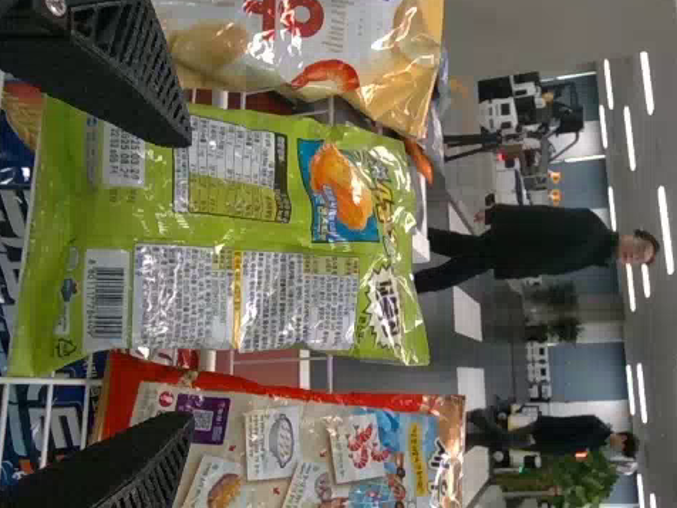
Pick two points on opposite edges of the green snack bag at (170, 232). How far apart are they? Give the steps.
Physical size ≈ 22.8 cm
Edges: (30, 237), (414, 226)
Apparent size = √((414 - 30)² + (237 - 226)²) = 384 px
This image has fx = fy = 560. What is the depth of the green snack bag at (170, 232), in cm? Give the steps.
Depth = focal length · physical size / apparent size = 560 · 22.8 / 384 = 33.2 cm
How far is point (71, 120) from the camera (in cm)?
28.7
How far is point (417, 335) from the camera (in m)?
0.391
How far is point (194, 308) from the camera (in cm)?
29.4
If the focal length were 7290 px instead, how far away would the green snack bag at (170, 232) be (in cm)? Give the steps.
Depth = focal length · physical size / apparent size = 7290 · 22.8 / 384 = 432.8 cm
